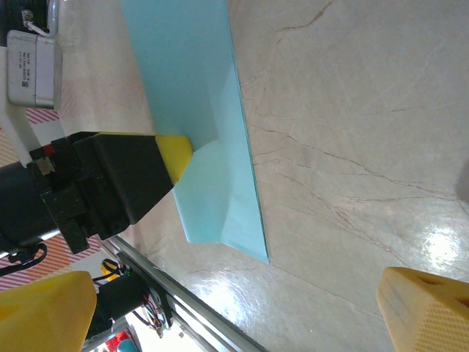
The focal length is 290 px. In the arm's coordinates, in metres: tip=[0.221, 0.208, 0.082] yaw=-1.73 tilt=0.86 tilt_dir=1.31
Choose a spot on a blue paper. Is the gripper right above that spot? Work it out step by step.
Blue paper: pixel (179, 37)
Spot straight below the gripper: (351, 211)
Error right in the image ≈ -0.134 m
Error up in the image ≈ 0.085 m
Image right, in the arm's axes = (cos(yaw), sin(yaw)) = (cos(-1.73), sin(-1.73)) = (-0.159, -0.987)
Image up, in the arm's axes = (-sin(yaw), cos(yaw)) = (0.987, -0.159)
Move = error right × image right + error up × image up = -0.134 × (-0.159, -0.987) + 0.085 × (0.987, -0.159) = (0.105, 0.119) m
Goal = tip + move = (0.221, 0.208) + (0.105, 0.119) = (0.326, 0.327) m
Distance to move = √(0.105² + 0.119²) = 0.159 m
Lined up (within 0.02 m)? 0.159 ≥ 0.02, so no
